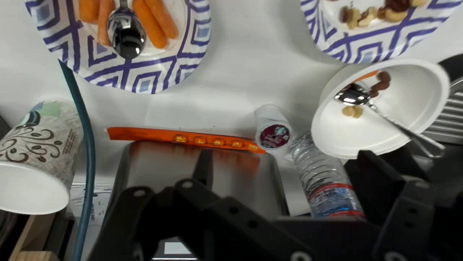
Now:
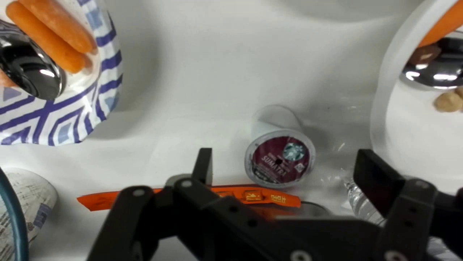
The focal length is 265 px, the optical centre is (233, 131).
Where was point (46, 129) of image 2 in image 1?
[130, 80]
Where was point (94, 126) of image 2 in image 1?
[169, 86]
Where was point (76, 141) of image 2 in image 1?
[152, 93]
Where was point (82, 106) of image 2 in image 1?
[159, 71]
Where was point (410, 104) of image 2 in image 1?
[333, 107]
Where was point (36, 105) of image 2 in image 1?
[119, 61]
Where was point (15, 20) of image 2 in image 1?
[137, 10]
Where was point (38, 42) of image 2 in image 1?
[146, 27]
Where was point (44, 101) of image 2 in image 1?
[124, 59]
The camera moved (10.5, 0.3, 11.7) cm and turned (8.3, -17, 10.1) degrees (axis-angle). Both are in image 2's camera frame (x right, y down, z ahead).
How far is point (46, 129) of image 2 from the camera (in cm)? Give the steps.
Same point in image 1: (130, 80)
Lens distortion: small
With the camera's turn undone = (130, 80) rotated by (-8.3, 17, -10.1) degrees = (210, 132)
Shift in x = 210 - 46 = 164 px
Pixels from centre = 210 - 233 = -23 px
Depth = (focal length * move right - pixels from centre * move ahead) / shift = (265 * 10.5 - (-23) * 11.7) / 164 = (2782.5 - (-269.1)) / 164 = 3051.6 / 164 = 18.6 cm
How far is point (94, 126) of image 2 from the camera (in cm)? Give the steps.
Same point in image 1: (169, 86)
Lens distortion: small
With the camera's turn undone = (169, 86) rotated by (-8.3, 17, -10.1) degrees = (246, 130)
Shift in x = 246 - 94 = 152 px
Pixels from centre = 246 - 233 = 13 px
Depth = (focal length * move right - pixels from centre * move ahead) / shift = (265 * 10.5 - 13 * 11.7) / 152 = (2782.5 - 152.1) / 152 = 2630.4 / 152 = 17.3 cm
